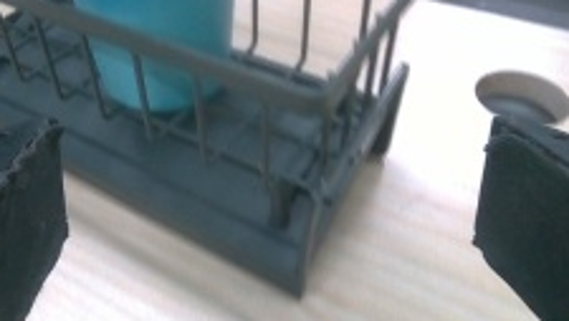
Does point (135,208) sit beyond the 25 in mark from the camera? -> no
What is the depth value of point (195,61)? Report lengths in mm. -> 172 mm
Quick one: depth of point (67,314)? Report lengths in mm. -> 221 mm
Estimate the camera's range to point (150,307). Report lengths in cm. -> 22.6 cm
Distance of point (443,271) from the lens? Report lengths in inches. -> 9.6 in
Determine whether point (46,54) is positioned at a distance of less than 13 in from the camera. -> yes
